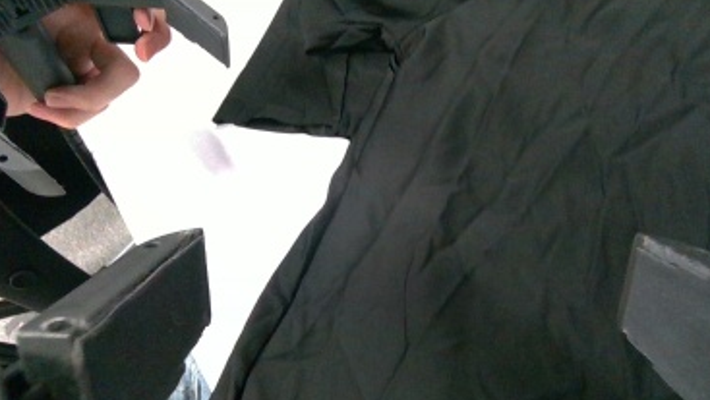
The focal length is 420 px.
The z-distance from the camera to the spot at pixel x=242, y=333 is 8.3 in.
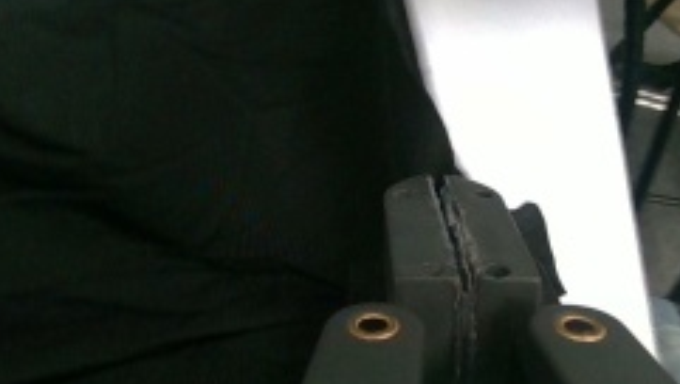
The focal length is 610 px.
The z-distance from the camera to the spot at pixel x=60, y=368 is 5.1 in.
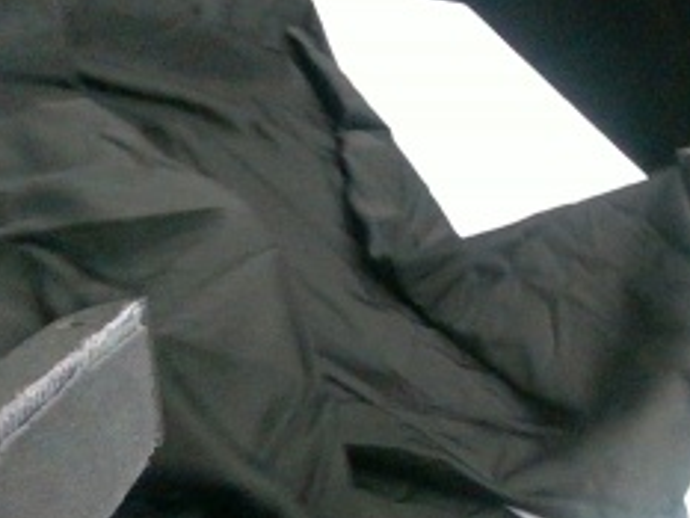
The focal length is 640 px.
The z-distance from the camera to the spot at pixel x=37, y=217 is 7.1 in.
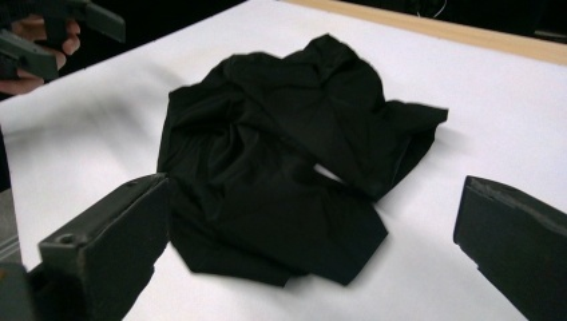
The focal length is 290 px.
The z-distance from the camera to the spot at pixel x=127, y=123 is 13.8 in.
